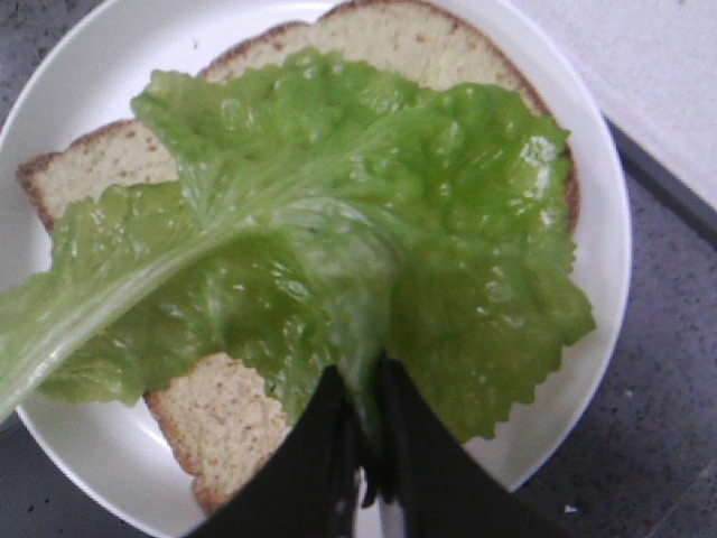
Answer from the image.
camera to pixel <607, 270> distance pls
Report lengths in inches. 6.1 in
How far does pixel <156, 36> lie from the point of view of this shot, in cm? 17.9 cm
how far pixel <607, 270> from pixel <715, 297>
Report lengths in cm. 4.6 cm
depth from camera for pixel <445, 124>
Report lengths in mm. 134 mm
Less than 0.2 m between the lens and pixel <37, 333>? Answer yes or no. Yes
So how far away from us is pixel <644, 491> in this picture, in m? 0.163 m
